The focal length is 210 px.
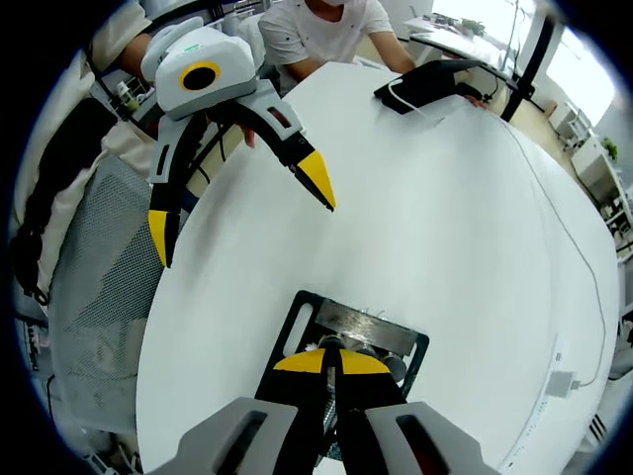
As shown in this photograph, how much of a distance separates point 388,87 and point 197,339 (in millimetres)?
442

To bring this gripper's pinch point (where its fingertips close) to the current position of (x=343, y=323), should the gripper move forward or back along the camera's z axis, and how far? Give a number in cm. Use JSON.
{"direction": "forward", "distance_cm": 2.3}

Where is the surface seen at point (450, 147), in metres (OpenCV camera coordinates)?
(0.190, -0.159, 0.255)

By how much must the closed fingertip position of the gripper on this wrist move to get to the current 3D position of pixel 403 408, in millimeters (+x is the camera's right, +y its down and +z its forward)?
(21, -9, -73)

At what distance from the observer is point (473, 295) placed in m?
0.188

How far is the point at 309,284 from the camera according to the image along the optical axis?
0.666 ft

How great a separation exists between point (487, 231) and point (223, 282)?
12.74 inches

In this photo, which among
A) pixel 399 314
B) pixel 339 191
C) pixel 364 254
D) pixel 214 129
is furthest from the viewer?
pixel 214 129

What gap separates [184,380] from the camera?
0.171m

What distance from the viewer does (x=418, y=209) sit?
0.732ft

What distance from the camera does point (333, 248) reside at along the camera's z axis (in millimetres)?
213

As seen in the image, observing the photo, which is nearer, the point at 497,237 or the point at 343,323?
the point at 343,323

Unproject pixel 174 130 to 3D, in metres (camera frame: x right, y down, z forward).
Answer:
(-0.127, -0.100, 0.117)

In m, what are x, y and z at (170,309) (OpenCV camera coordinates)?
(-0.195, 0.073, 0.199)

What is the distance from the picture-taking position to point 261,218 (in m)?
0.229

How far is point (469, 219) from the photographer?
0.217 m

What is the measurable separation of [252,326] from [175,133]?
0.638 feet

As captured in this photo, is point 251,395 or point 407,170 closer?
point 251,395

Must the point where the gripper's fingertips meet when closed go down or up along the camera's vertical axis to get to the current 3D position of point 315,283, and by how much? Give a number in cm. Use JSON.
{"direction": "up", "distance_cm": 3.0}

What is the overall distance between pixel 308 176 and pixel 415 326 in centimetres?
16.9

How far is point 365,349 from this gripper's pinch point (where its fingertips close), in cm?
2.6

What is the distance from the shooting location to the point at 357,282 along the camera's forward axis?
201 millimetres

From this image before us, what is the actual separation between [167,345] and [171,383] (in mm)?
52

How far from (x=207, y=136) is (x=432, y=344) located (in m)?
1.628

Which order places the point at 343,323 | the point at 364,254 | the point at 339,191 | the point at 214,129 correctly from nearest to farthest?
the point at 343,323
the point at 364,254
the point at 339,191
the point at 214,129

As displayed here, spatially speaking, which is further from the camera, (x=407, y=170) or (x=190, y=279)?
(x=407, y=170)

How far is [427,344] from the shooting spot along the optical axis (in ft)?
0.561
